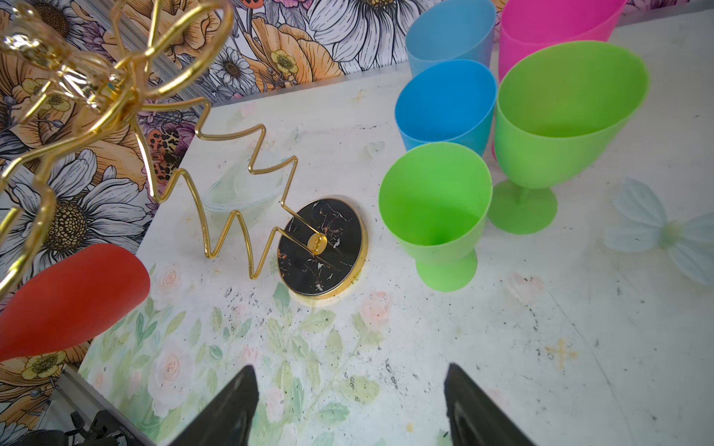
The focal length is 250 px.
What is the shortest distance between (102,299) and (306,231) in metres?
0.247

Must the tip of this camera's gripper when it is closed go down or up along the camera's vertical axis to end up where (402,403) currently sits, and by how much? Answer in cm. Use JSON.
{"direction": "down", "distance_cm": 13.1}

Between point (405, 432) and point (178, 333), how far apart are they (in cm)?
43.3

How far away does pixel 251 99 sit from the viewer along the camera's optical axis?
67.7 centimetres

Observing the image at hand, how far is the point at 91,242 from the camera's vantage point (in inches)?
23.52

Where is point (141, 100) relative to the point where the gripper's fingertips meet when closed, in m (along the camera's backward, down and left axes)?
(-0.063, -0.131, 0.130)

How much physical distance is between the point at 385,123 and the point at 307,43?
0.865ft

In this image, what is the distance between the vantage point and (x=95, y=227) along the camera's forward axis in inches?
23.70

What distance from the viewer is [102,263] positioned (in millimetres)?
264

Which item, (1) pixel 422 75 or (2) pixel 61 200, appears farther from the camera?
(2) pixel 61 200

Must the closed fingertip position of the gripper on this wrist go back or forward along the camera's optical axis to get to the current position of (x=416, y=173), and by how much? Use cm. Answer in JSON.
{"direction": "forward", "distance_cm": 12.6}

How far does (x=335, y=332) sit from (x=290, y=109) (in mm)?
482

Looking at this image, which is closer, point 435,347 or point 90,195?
point 435,347

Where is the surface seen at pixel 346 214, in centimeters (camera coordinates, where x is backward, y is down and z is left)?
(-39.0, -3.1, 0.6)

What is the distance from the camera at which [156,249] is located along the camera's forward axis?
601mm

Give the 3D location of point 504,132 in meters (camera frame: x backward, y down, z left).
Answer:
(-0.192, -0.075, -0.119)

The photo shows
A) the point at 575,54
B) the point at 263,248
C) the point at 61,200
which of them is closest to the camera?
the point at 575,54

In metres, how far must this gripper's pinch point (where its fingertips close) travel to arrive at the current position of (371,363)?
0.248

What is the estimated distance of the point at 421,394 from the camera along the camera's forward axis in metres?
0.286

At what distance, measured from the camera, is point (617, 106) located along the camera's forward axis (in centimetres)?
18.0

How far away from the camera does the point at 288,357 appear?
36.7 cm

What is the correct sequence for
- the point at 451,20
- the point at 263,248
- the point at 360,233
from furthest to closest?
the point at 263,248
the point at 360,233
the point at 451,20

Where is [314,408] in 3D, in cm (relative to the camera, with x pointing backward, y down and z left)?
(-32.7, 21.1, 4.6)

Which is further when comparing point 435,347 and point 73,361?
point 73,361

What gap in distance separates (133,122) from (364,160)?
1.070 feet

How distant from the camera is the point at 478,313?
0.291 metres

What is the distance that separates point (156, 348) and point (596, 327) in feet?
2.212
